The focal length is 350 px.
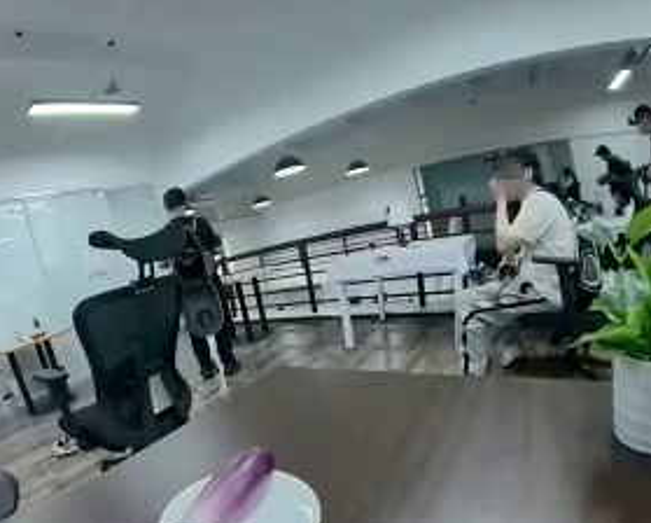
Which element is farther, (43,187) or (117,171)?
(117,171)

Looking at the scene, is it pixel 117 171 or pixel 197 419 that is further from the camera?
pixel 117 171

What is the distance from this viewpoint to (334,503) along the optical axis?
298mm

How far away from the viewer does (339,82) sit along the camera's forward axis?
3874 millimetres

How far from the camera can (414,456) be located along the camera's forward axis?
1.204 ft

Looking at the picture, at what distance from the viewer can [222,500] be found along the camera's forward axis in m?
0.255

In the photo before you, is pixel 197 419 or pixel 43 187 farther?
pixel 43 187

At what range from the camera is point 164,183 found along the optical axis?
17.224 ft

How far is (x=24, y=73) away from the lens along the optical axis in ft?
9.701

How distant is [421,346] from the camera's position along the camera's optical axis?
2860mm

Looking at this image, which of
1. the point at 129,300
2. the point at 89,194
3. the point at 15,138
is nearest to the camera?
the point at 129,300

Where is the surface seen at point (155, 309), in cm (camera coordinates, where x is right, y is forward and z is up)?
(-62.9, 122.0, -16.2)

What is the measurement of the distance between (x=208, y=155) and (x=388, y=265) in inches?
127.29

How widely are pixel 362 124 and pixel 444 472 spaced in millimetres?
6034

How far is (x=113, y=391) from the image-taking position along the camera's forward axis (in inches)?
42.34

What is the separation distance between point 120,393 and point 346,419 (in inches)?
41.54

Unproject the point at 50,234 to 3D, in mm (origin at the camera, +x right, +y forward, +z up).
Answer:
(-3247, 3509, 528)

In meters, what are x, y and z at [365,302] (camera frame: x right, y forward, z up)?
(0.441, 4.082, -0.437)

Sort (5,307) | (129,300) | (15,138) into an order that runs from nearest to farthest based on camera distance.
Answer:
(129,300) < (5,307) < (15,138)

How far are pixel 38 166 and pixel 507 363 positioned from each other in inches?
199.77

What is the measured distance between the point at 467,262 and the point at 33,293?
4334 millimetres

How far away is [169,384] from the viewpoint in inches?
49.67

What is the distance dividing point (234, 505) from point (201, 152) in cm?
519.4
